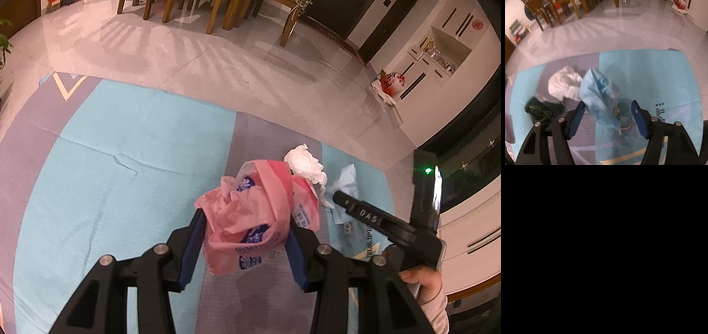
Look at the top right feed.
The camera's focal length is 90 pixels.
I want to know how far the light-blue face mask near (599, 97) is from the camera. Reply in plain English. From the viewpoint of this photo, the light-blue face mask near (599, 97) is 4.1in away.
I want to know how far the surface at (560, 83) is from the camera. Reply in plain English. From the viewpoint of this photo, the surface at (560, 83) is 5.3in away.
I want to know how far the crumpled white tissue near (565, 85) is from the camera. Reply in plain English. From the viewpoint of this photo, the crumpled white tissue near (565, 85) is 5.3in away.
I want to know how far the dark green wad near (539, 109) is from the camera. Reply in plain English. From the viewpoint of this photo, the dark green wad near (539, 109) is 4.5in away.
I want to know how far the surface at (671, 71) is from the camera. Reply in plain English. From the viewpoint of this photo, the surface at (671, 71) is 6.0in away.
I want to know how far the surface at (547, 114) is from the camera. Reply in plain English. From the viewpoint of this photo, the surface at (547, 114) is 4.9in away.
